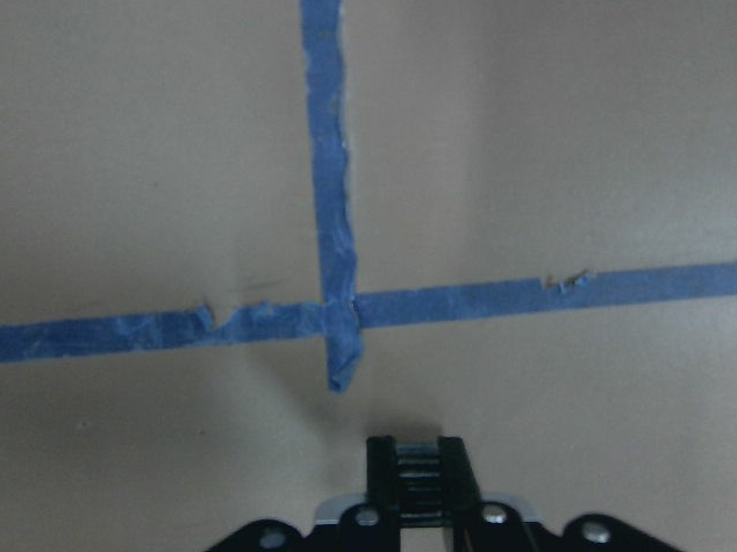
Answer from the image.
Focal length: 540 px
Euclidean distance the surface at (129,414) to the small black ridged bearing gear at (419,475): 3.2 in.
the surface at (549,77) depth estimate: 5.3 in.
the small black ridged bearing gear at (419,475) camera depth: 5.7 in.
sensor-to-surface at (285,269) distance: 5.6 in.
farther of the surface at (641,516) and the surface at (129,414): The surface at (641,516).
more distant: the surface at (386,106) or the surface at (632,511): The surface at (632,511).
